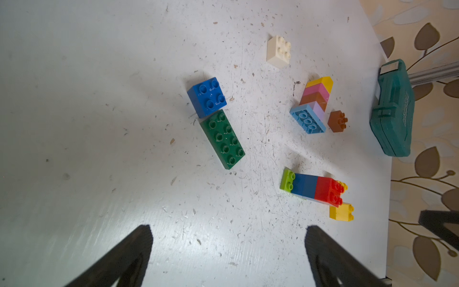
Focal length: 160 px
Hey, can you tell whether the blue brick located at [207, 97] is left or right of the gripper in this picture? left
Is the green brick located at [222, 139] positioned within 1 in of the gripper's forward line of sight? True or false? true
